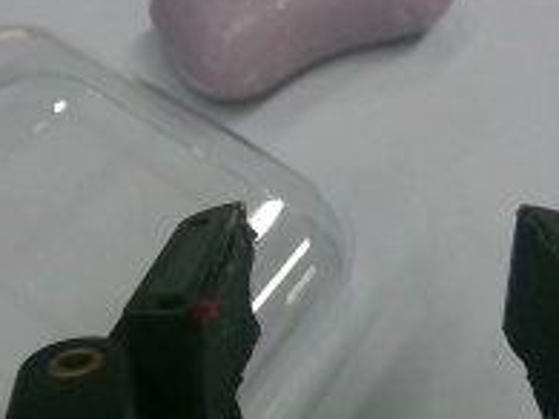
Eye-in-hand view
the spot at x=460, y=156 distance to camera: 0.19 m
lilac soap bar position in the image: x=305, y=1
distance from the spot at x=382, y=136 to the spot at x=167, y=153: 0.07 m
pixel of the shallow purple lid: not visible
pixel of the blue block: no blue block visible
